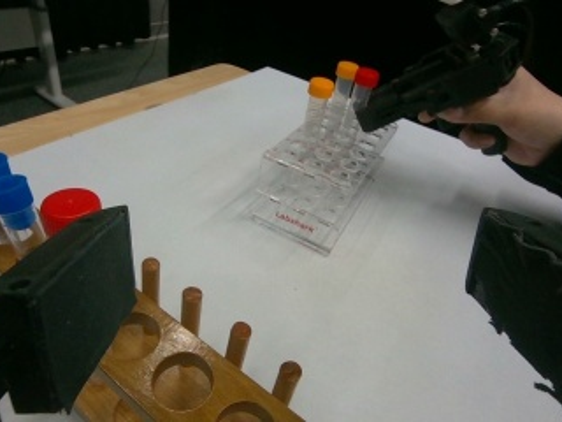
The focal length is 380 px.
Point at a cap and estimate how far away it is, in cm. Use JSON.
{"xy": [72, 203], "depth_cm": 14.2}
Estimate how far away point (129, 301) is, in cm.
8.9
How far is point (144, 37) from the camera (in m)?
2.570
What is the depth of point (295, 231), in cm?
34.1
